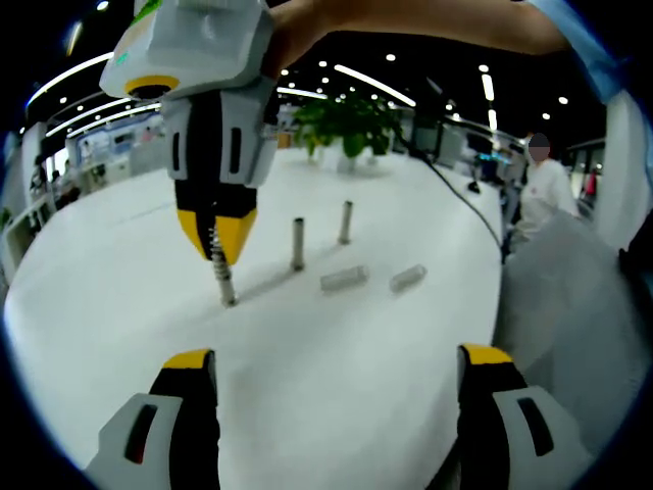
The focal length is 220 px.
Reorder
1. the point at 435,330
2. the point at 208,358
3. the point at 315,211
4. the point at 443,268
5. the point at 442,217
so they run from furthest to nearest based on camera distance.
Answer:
the point at 442,217, the point at 315,211, the point at 443,268, the point at 435,330, the point at 208,358

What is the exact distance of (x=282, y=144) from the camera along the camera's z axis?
11.928 ft

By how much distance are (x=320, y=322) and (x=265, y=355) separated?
0.06 meters

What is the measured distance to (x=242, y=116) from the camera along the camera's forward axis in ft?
0.31

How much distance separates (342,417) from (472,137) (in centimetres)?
557.7

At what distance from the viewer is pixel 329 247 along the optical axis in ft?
0.92

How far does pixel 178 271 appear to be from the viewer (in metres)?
0.20

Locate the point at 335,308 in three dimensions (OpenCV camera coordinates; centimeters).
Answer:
(0.2, 5.3, 19.3)

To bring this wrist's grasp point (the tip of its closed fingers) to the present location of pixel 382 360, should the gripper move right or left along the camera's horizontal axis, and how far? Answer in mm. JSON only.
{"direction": "right", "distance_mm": 34}

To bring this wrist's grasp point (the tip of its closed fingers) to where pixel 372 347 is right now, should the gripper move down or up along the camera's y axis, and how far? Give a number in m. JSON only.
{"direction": "down", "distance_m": 0.019}

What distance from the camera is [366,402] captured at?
0.12 meters

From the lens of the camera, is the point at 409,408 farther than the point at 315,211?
No

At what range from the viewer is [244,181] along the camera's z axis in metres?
0.11

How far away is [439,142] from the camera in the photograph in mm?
1521

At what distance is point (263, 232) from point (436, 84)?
81.77 inches

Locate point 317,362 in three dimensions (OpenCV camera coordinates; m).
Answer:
(-0.011, 0.082, 0.144)

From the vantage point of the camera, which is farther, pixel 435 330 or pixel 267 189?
pixel 267 189

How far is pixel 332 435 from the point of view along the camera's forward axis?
9.7cm

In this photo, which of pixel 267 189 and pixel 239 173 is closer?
pixel 239 173

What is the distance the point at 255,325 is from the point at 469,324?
207 millimetres

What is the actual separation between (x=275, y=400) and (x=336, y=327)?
81mm

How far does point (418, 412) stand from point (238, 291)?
0.19m

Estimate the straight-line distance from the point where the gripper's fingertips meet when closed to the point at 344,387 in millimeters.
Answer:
38

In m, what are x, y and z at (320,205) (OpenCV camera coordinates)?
(-0.023, -0.084, 0.406)

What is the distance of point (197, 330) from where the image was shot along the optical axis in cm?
14.8

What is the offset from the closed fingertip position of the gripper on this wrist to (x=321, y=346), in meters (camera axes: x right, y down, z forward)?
(-0.012, 0.016, 0.041)

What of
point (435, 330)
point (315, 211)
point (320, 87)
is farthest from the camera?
point (320, 87)
